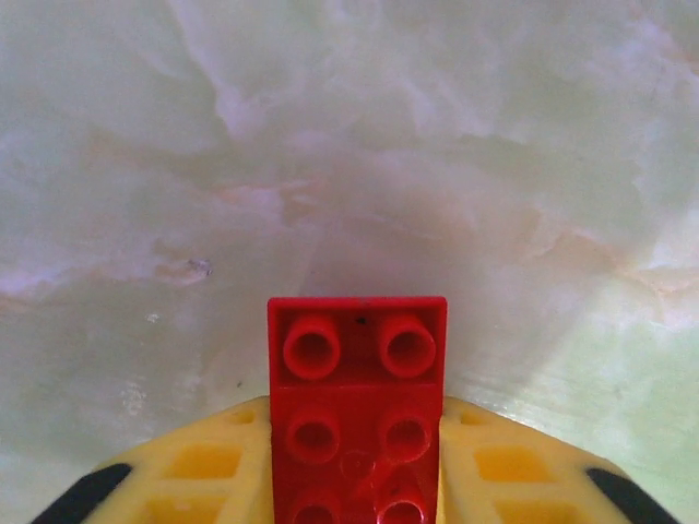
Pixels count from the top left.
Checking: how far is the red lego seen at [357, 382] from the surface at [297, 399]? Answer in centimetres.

1.1

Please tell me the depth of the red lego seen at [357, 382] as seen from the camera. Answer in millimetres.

77

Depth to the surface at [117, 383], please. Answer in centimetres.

9.3

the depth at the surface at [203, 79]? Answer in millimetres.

84

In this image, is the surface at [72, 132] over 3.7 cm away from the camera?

yes

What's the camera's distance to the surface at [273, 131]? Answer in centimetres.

8.7

